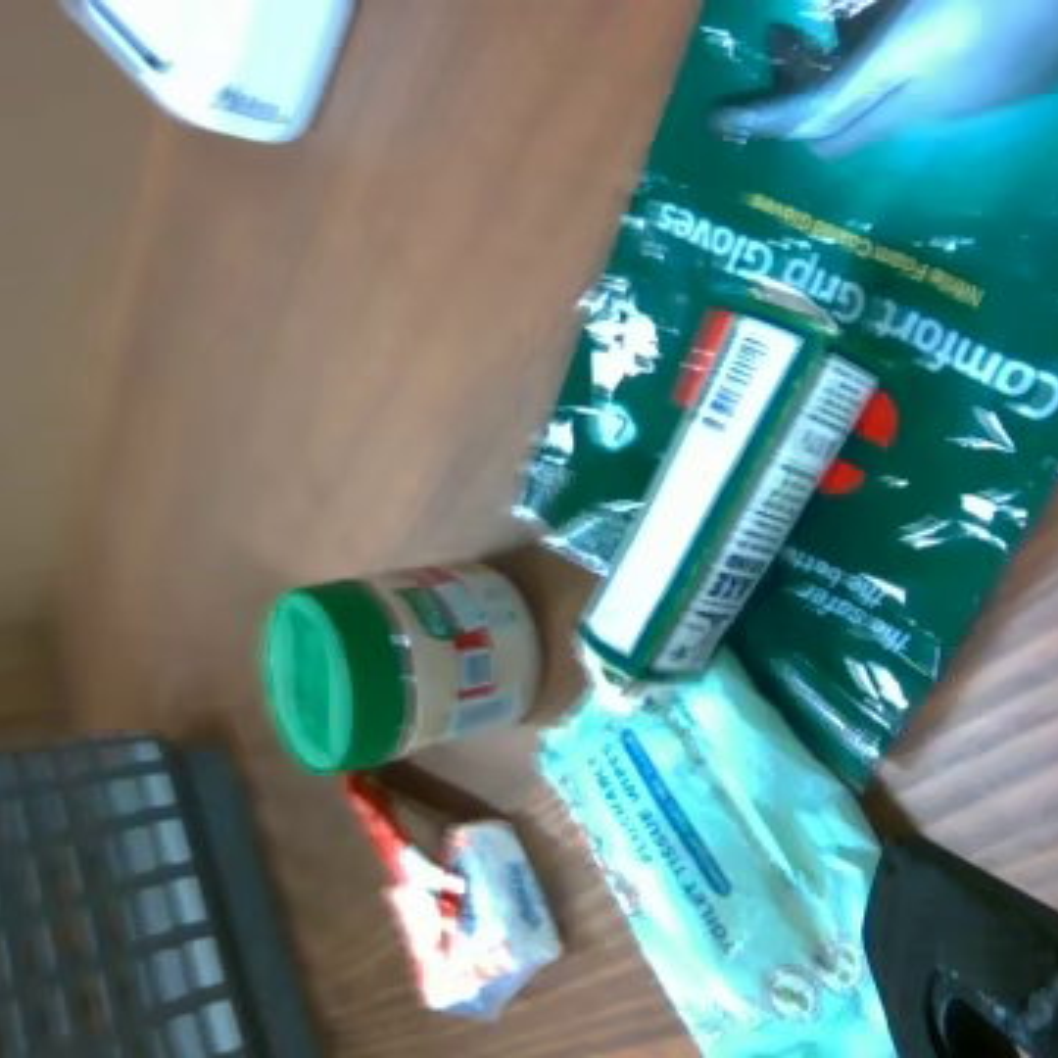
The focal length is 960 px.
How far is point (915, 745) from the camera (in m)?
0.237
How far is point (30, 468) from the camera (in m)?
0.878
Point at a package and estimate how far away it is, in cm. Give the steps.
Position in the image: (733, 850)
Edge pixels: (636, 933), (857, 812)
Size in the image = √((857 − 636)² + (933 − 812)²) = 252 px
True size ≈ 6.6 cm
Distance from the camera = focal length × true size / size in the image = 960 × 6.6 / 252 = 25.1 cm
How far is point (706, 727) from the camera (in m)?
0.253
